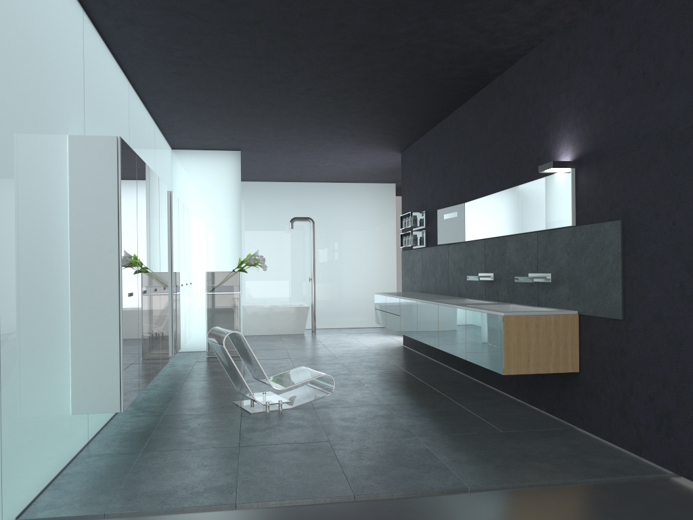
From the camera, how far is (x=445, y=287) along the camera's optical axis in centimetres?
917

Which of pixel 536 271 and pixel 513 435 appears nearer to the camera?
pixel 513 435

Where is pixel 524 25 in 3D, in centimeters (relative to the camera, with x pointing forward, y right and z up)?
(570, 169, 235)

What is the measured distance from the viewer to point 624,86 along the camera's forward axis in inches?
188

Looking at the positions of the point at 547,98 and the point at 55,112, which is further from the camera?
the point at 547,98

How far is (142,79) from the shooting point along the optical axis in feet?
23.5

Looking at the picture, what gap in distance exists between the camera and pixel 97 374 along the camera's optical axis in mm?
4781

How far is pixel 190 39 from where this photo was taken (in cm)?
595

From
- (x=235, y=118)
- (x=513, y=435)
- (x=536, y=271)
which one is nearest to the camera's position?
(x=513, y=435)

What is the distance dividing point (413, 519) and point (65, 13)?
452cm

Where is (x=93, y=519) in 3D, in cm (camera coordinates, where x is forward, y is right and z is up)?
(364, -154, -149)

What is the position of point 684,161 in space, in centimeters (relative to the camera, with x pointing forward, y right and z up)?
(414, 233, 77)

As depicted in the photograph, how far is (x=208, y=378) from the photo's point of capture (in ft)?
27.6

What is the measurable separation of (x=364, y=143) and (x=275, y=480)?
7731mm

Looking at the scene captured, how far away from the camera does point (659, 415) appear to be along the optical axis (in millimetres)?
4423

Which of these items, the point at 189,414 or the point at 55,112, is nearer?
the point at 55,112

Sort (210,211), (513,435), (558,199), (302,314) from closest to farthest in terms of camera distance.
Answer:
(513,435), (558,199), (210,211), (302,314)

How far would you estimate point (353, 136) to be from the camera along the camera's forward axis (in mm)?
10298

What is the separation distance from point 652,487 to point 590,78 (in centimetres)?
337

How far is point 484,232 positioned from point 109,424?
191 inches

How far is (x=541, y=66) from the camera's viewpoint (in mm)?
6134

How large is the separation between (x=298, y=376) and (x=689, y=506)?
4.02 meters

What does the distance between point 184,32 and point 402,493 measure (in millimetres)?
4606
